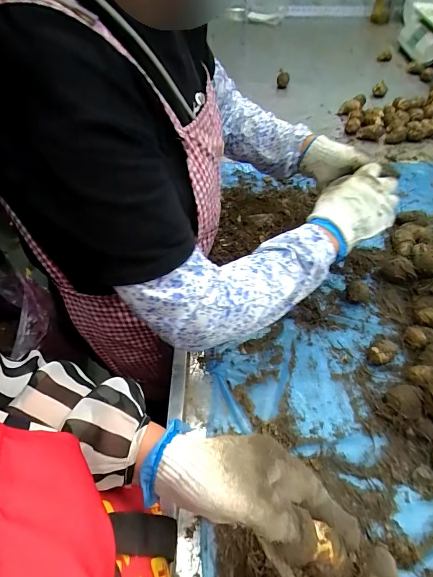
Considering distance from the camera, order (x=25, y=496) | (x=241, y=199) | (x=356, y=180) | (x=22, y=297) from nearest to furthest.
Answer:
(x=25, y=496) → (x=356, y=180) → (x=241, y=199) → (x=22, y=297)

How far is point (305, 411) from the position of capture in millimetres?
485

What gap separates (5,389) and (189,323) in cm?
16.9

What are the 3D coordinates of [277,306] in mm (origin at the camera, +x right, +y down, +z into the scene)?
(72, 22, 416)

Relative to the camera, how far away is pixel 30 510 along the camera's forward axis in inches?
7.01

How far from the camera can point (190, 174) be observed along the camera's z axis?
40.5cm

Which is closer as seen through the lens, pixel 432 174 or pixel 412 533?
pixel 412 533

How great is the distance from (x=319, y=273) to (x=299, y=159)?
23.7cm

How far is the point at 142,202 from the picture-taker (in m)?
0.31

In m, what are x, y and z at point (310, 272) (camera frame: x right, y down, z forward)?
(0.112, -0.019, 0.423)

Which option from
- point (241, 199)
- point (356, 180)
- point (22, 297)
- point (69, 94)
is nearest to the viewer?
point (69, 94)

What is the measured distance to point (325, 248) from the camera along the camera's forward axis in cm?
43.6

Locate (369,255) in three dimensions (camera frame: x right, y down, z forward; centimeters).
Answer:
(28.8, -6.3, 66.6)

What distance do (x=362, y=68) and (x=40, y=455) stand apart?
61.50 inches

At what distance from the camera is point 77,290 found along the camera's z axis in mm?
495

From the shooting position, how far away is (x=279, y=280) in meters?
0.41

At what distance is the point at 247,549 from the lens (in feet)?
1.23

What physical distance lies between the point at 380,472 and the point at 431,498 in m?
0.06

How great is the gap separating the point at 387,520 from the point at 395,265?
377 mm

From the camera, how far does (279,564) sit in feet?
0.93

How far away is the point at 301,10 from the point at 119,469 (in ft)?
6.12

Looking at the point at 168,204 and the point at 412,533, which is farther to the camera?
the point at 412,533
